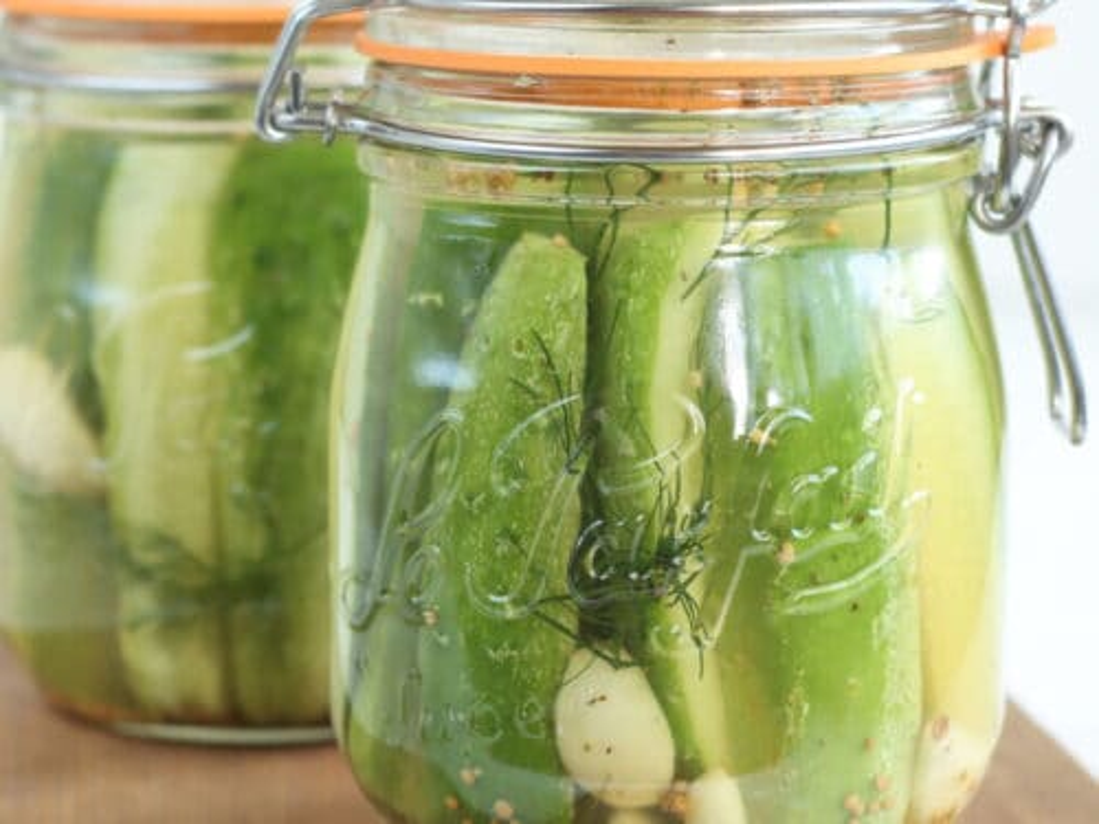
[INFO] lens-to-orange rubber seal at (706,67) distance: 17.3 in
[INFO] the pickle spear at (407,462) z-depth: 18.7 in
[INFO] range delta the spot at (42,429) minus the spot at (717,198): 4.4 in
[INFO] Distance (the orange rubber seal at (706,67), the pickle spear at (407,462)): 3.1 in
[INFO] camera range to the spot at (379,572): 19.0 in
[INFO] depth to the spot at (319,253): 21.6 in
[INFO] the spot at (319,253) ↔ the spot at (42,429) distance: 2.4 in
